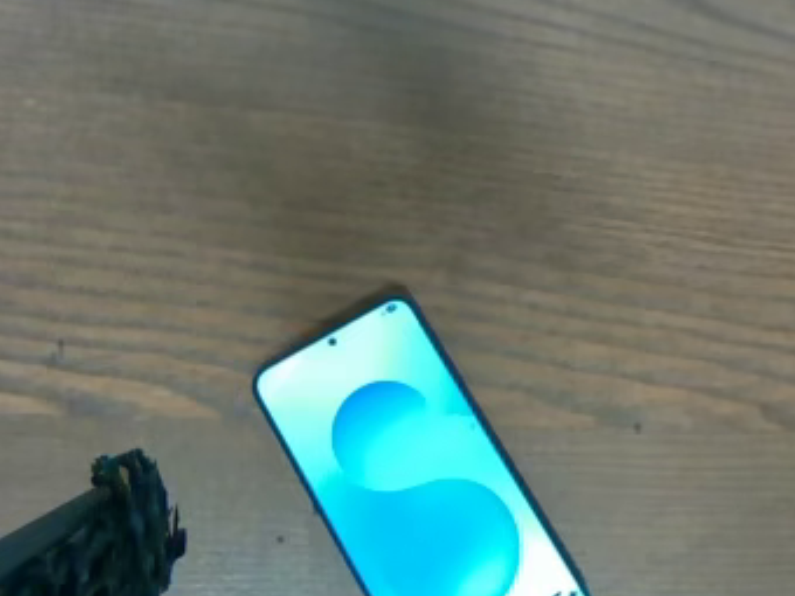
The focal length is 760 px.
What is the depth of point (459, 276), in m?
0.351
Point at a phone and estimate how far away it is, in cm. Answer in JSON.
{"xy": [457, 557], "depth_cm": 30.5}
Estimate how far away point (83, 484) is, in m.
0.296
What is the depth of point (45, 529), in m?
0.077
